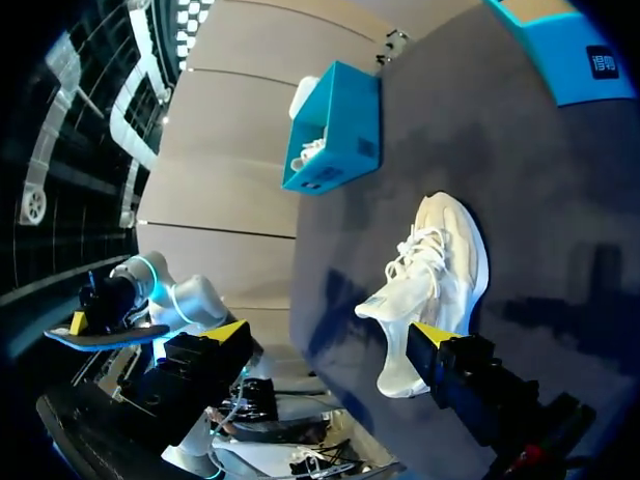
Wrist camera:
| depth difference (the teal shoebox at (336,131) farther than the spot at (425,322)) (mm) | 231 |
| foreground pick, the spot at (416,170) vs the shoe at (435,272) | shoe at (435,272) |
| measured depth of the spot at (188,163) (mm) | 1525 |
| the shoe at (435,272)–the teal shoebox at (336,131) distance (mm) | 356 |
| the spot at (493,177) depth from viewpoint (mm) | 223 |
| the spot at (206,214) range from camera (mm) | 1531 |
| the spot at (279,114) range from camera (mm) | 1718 |
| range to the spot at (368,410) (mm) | 392 |
